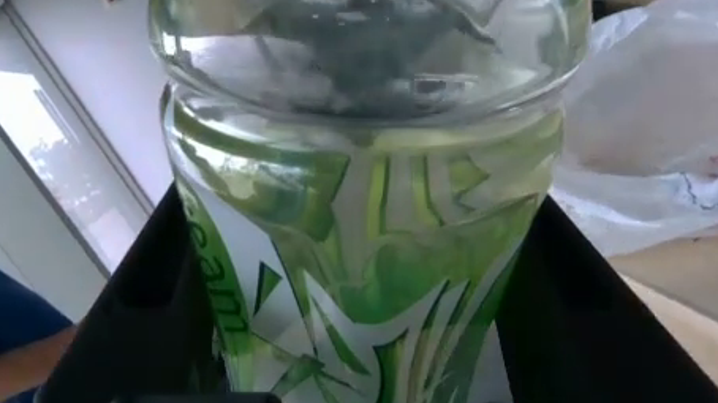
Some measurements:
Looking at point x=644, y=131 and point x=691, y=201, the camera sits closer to point x=691, y=201.
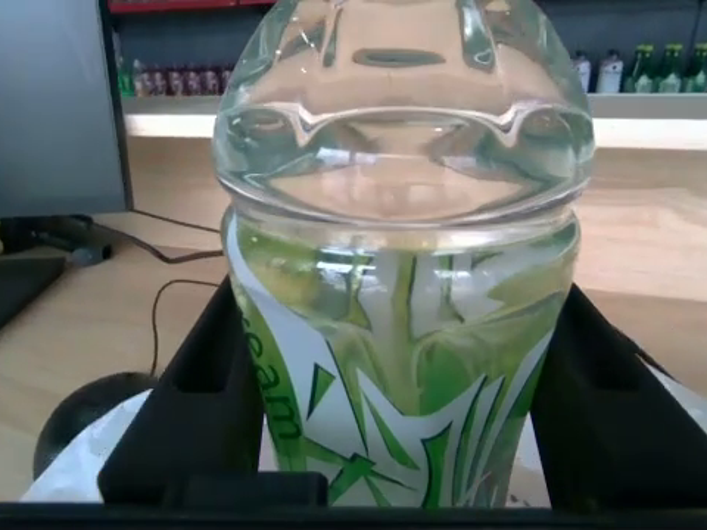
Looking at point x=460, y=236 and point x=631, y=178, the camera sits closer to point x=460, y=236.
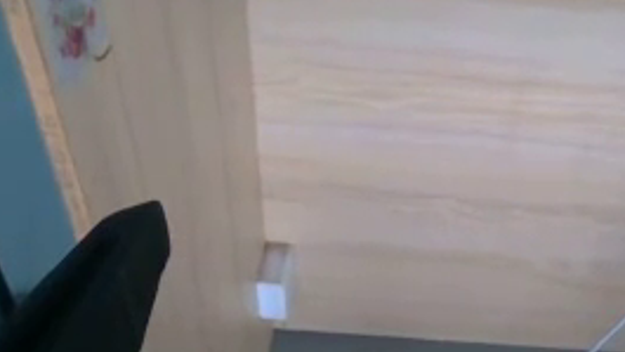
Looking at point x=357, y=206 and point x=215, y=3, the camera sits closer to point x=215, y=3.
